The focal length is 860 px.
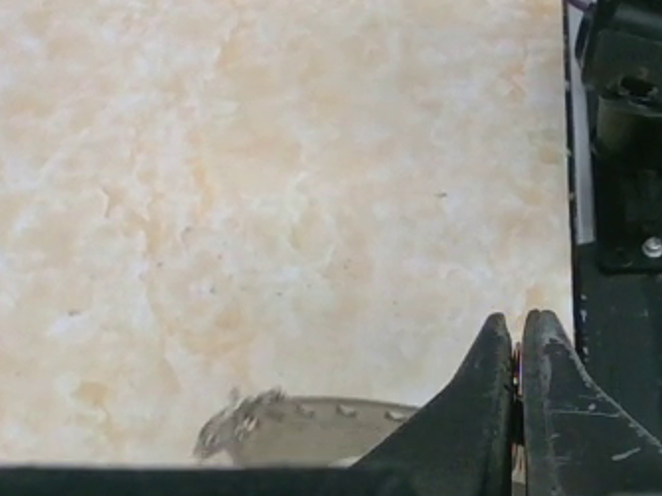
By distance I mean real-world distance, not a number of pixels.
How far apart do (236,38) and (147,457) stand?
1.071 ft

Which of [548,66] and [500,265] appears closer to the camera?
[500,265]

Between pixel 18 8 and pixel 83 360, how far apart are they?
13.02 inches

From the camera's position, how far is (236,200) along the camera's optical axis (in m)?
0.59

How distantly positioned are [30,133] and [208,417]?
10.48 inches

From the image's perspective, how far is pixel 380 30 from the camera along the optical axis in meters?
0.66

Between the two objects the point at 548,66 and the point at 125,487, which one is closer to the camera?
the point at 125,487

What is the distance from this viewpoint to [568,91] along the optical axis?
1.969 feet

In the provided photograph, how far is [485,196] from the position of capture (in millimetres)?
560

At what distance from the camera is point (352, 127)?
61.0cm

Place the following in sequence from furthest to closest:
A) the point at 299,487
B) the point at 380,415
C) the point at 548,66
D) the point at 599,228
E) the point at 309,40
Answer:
the point at 309,40 → the point at 548,66 → the point at 599,228 → the point at 380,415 → the point at 299,487

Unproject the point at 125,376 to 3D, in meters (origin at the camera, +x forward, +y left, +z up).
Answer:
(0.532, 0.114, -0.074)

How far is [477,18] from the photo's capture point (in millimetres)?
653

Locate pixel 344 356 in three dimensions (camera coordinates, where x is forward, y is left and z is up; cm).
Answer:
(51.4, -1.0, -6.4)

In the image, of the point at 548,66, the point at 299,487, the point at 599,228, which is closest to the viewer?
the point at 299,487

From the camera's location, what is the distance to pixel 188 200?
59.6 cm

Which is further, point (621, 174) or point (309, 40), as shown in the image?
point (309, 40)

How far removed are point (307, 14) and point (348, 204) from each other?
7.49 inches

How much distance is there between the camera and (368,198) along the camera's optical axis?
57.4 cm

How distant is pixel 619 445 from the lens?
8.3 cm

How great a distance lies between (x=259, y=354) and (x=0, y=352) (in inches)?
5.98

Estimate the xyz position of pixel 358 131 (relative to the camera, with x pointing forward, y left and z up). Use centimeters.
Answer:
(60.8, -2.1, 8.2)

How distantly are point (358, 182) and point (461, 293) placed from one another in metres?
0.11
